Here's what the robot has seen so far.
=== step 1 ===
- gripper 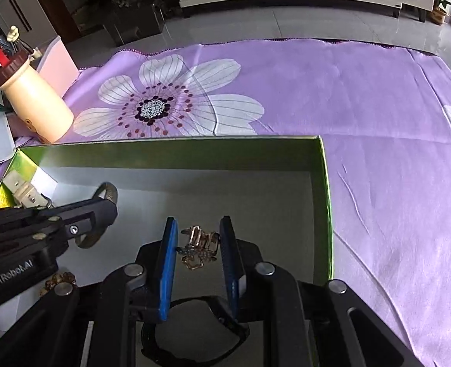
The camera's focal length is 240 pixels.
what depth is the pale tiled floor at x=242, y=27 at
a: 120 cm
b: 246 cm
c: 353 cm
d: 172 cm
a
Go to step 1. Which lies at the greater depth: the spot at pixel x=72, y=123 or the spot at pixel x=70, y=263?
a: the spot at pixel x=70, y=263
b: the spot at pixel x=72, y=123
b
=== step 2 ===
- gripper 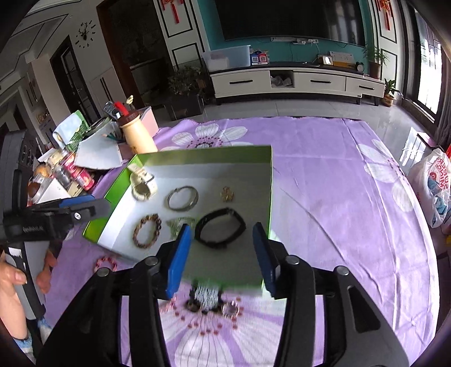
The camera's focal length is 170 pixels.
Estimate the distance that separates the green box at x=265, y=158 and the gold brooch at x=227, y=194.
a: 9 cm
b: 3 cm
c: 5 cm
a
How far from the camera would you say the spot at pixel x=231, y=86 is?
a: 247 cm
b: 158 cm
b
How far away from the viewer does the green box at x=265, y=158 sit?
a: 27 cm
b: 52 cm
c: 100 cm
a
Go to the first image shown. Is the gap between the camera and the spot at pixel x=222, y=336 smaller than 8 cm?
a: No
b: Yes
a
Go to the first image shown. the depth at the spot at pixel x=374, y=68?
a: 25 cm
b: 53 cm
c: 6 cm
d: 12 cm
a
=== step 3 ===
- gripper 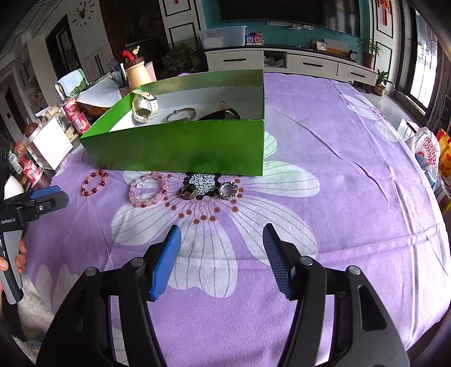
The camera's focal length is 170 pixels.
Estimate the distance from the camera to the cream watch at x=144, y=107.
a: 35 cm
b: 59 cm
a
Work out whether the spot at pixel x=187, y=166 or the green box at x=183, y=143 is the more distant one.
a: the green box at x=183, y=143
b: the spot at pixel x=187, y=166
b
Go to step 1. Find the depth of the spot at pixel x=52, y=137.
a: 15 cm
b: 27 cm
b
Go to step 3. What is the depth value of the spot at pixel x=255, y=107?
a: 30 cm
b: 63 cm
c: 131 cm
a
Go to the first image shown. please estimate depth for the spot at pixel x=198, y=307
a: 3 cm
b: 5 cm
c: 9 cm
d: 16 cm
d
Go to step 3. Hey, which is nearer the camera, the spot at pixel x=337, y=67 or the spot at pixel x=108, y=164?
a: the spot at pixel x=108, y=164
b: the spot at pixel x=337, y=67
a
